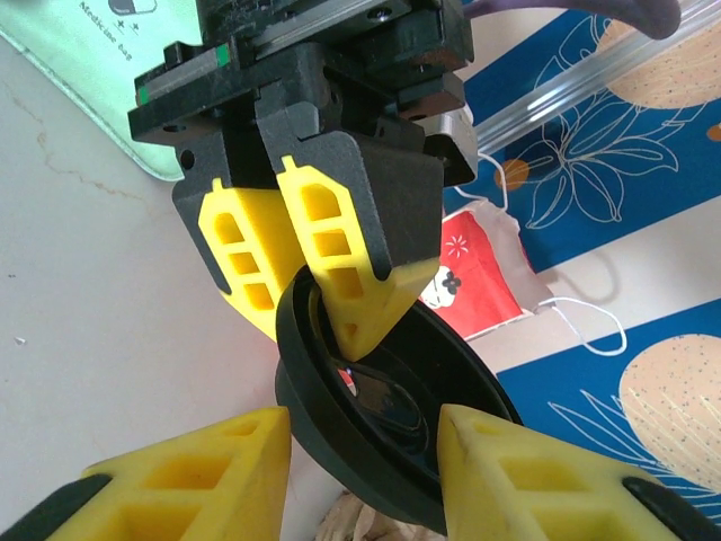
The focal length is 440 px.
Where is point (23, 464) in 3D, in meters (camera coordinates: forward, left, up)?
(0.277, 0.212, -0.123)

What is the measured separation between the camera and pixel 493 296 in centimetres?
39.5

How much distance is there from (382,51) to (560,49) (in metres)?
0.69

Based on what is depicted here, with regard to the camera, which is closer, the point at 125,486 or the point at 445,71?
the point at 125,486

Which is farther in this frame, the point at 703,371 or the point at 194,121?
the point at 703,371

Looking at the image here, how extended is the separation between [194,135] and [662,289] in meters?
0.63

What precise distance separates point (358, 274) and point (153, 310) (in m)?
0.34

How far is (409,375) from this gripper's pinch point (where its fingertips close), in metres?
0.06

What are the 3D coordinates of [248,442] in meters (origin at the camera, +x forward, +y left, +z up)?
(0.074, 0.018, -0.029)

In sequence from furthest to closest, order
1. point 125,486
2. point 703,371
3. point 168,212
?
point 703,371, point 168,212, point 125,486

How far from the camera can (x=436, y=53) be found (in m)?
0.11

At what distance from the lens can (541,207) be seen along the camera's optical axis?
70.8cm

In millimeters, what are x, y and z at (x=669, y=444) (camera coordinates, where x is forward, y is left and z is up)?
(517, -368, -206)

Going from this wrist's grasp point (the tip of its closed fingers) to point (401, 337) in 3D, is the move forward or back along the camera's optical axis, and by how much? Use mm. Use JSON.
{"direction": "forward", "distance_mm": 63}

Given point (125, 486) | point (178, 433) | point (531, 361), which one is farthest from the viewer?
point (531, 361)

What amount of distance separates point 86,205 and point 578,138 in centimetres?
68.9

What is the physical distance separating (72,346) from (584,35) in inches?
29.75

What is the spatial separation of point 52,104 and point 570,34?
26.46 inches

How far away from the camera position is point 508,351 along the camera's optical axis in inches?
26.36

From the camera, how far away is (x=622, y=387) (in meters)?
0.56

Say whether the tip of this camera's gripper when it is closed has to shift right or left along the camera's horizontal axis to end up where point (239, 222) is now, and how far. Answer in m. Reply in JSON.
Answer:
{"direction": "left", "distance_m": 0.036}

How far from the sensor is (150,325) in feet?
1.28

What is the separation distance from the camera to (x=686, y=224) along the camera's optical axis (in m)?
0.57

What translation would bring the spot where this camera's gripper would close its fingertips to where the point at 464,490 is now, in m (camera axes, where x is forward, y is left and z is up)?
(-0.021, -0.016, -0.003)

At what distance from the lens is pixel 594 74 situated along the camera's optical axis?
26.85 inches

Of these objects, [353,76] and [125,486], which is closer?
[125,486]

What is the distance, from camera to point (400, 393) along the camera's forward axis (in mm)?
145
